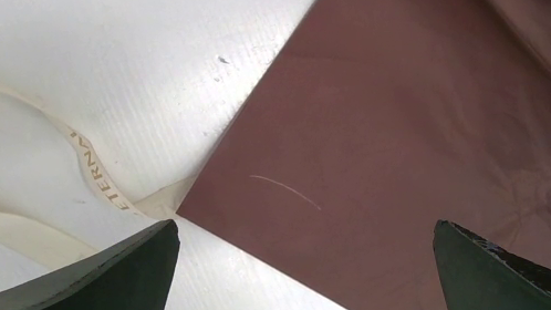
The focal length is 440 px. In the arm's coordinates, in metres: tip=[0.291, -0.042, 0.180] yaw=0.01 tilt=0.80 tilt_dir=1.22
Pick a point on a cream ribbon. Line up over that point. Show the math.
Cream ribbon: pixel (85, 157)
Going straight down, the gripper lands at: (225, 172)
Offset right in the picture ≈ -0.087 m
Offset up in the picture ≈ 0.014 m
Picture right, in the arm's axes = (cos(yaw), sin(yaw)) = (cos(0.01), sin(0.01)) = (1.000, 0.010)
Picture up, in the arm's axes = (-sin(yaw), cos(yaw)) = (-0.010, 1.000)
Move = offset right * picture right + offset up * picture up = -0.087 * (1.000, 0.010) + 0.014 * (-0.010, 1.000) = (-0.087, 0.013) m
Target = tip + move = (0.291, -0.042) + (-0.087, 0.013) = (0.204, -0.029) m
Distance to move = sqrt((-0.087)^2 + 0.013^2) = 0.088 m
Lined up already (within 0.02 m)? 0.088 >= 0.02, so no
